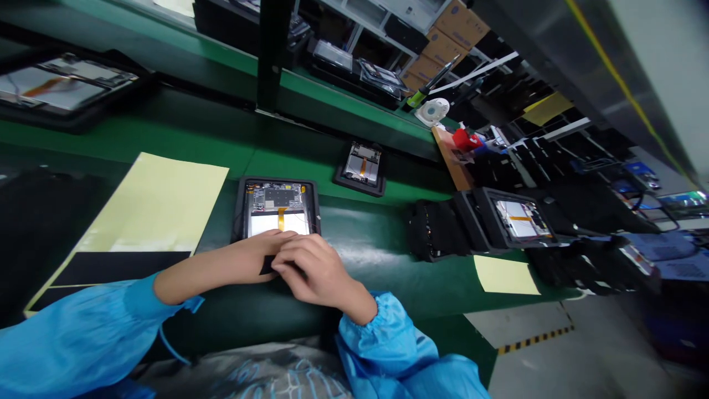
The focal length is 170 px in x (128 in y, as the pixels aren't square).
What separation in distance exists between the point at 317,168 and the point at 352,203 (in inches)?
6.18

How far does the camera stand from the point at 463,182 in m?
0.716

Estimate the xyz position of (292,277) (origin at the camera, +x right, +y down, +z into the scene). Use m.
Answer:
(-0.064, 0.128, 0.203)

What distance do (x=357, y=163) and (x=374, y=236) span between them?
0.284m

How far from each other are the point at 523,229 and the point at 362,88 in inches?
34.12

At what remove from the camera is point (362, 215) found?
45.0 cm

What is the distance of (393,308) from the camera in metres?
0.253

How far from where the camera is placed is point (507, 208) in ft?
1.200

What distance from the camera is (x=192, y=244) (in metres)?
0.278

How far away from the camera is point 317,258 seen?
0.203 metres

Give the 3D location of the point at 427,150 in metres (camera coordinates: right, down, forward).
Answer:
(0.407, -0.303, 0.865)

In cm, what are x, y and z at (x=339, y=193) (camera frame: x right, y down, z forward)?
(-1.8, -0.8, 45.8)

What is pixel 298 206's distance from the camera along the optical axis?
367 millimetres

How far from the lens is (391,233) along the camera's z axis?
46.7 cm

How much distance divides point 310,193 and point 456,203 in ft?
1.055

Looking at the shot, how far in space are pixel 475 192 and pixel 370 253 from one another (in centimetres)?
29.7

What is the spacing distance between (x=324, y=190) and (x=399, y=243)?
0.896 ft

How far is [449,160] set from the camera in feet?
2.624
